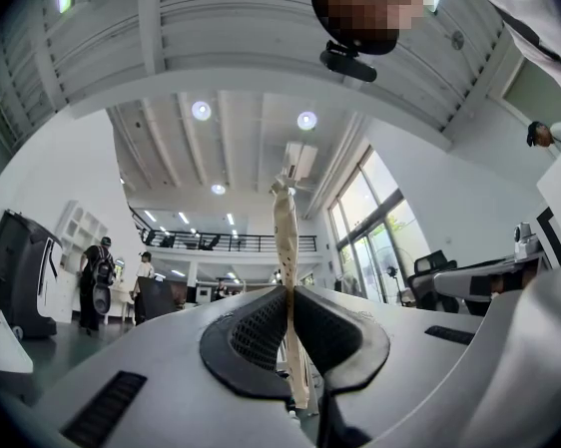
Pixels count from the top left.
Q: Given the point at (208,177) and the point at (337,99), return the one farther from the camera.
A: I think the point at (208,177).
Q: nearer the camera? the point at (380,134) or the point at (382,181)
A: Looks like the point at (380,134).
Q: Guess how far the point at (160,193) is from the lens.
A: About 646 centimeters from the camera.
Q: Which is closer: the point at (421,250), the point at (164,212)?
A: Looks like the point at (421,250).
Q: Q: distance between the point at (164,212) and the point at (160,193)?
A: It comes to 101 centimeters.
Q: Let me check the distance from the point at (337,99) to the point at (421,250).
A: Best guess: 310 centimeters.
